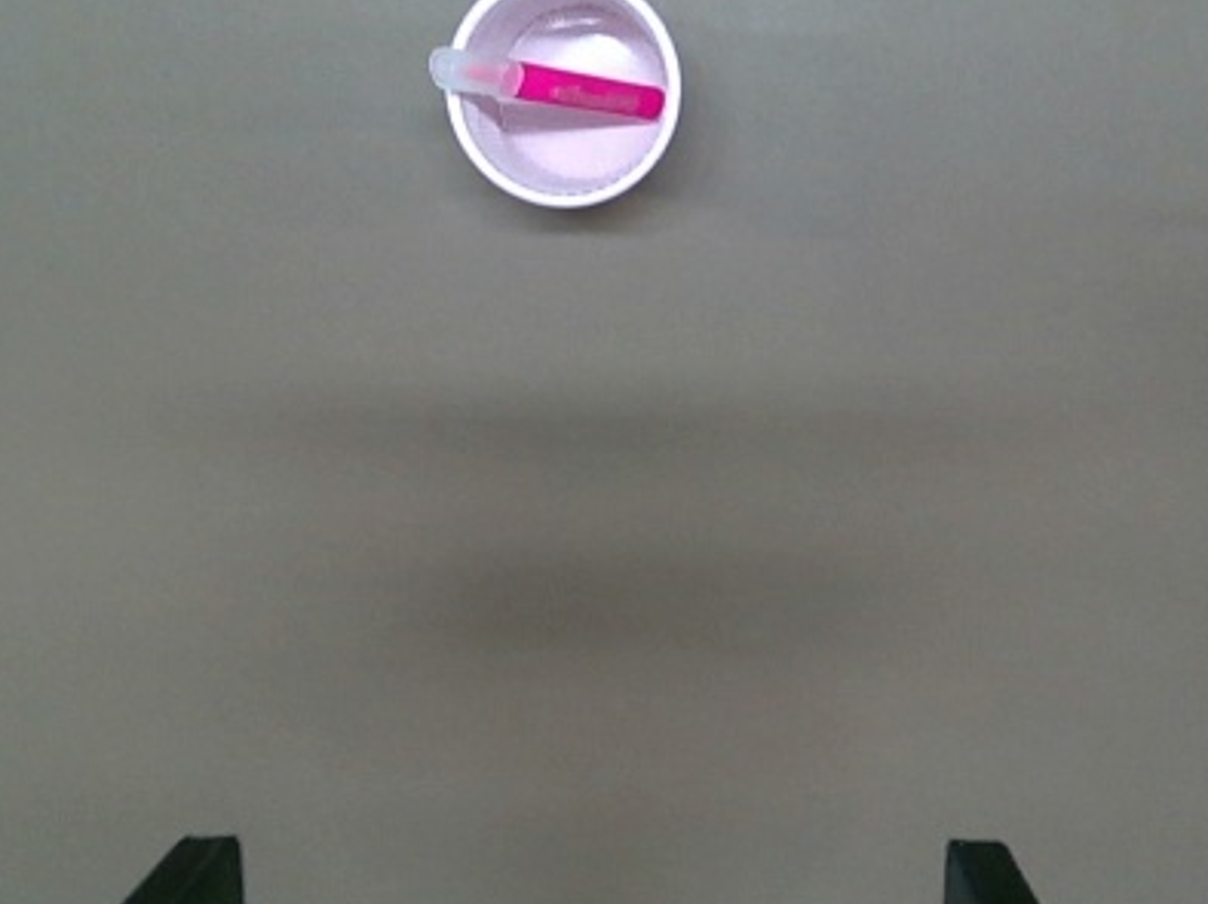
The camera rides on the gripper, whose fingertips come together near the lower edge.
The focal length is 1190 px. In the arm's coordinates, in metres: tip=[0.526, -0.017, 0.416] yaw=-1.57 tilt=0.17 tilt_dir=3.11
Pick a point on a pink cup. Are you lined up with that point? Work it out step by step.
Pink cup: at (574, 19)
Spot straight below the gripper: (656, 325)
Error right in the image ≈ -0.033 m
Error up in the image ≈ 0.140 m
Image right, in the arm's axes = (cos(yaw), sin(yaw)) = (cos(-1.57), sin(-1.57)) = (0.001, -1.000)
Image up, in the arm's axes = (-sin(yaw), cos(yaw)) = (1.000, 0.001)
Move = error right × image right + error up × image up = -0.033 × (0.001, -1.000) + 0.140 × (1.000, 0.001) = (0.140, 0.033) m
Target = tip + move = (0.526, -0.017) + (0.140, 0.033) = (0.666, 0.016) m
Length of the move = √(0.140² + 0.033²) = 0.144 m
Lined up (within 0.02 m)? 0.144 ≥ 0.02, so no
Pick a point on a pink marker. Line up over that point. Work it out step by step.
Pink marker: at (458, 68)
Spot straight below the gripper: (656, 325)
Error right in the image ≈ -0.069 m
Error up in the image ≈ 0.117 m
Image right, in the arm's axes = (cos(yaw), sin(yaw)) = (cos(-1.57), sin(-1.57)) = (0.001, -1.000)
Image up, in the arm's axes = (-sin(yaw), cos(yaw)) = (1.000, 0.001)
Move = error right × image right + error up × image up = -0.069 × (0.001, -1.000) + 0.117 × (1.000, 0.001) = (0.117, 0.069) m
Target = tip + move = (0.526, -0.017) + (0.117, 0.069) = (0.643, 0.052) m
Length of the move = √(0.117² + 0.069²) = 0.136 m
Already lined up (within 0.02 m)? 0.136 ≥ 0.02, so no
